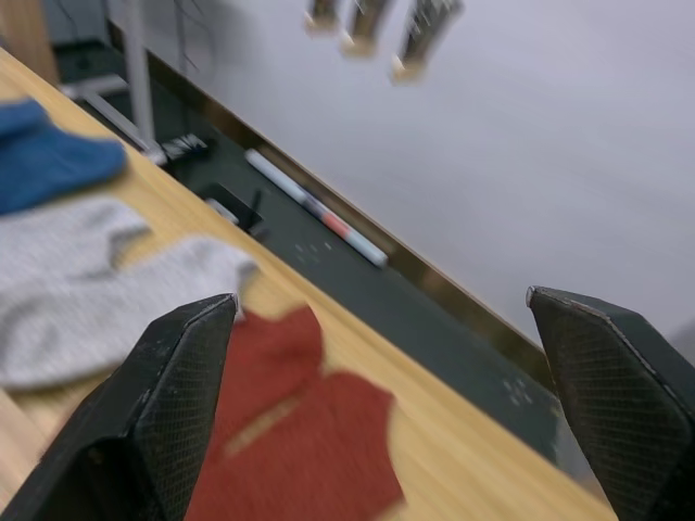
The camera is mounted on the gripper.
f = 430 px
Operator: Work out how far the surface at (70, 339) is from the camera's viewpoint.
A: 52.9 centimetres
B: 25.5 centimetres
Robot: B
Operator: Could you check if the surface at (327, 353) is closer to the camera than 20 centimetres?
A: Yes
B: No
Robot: B
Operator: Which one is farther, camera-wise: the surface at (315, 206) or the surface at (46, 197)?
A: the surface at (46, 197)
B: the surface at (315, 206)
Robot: B
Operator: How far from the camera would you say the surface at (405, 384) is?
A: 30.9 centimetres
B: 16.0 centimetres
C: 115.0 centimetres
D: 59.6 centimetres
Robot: A
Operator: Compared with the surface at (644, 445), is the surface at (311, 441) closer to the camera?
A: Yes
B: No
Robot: B
